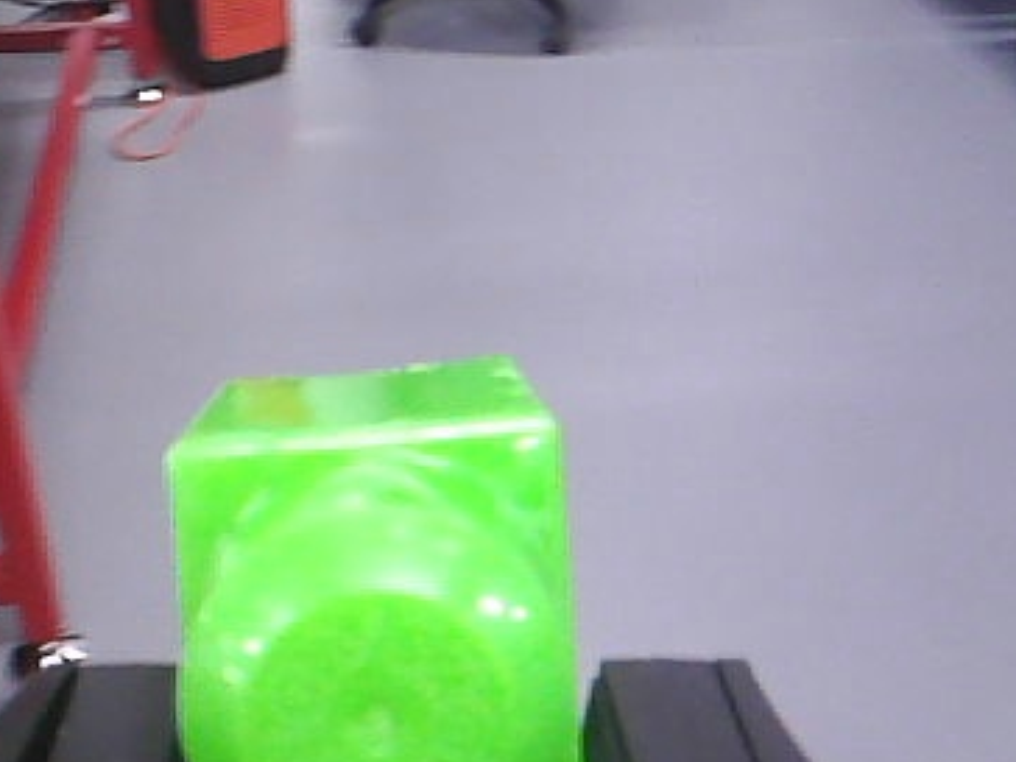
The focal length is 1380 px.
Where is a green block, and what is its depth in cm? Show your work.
Position in the image: (364, 531)
Opposite edges: (180, 740), (578, 717)
Span in pixels = √((578 - 180)² + (740 - 717)²) = 399 px
True span ≈ 2.9 cm
Distance = focal length · true span / span in pixels = 1380 · 2.9 / 399 = 10.0 cm
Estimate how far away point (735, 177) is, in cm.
233.7
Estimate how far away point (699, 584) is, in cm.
160.8
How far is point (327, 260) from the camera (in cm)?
216.1
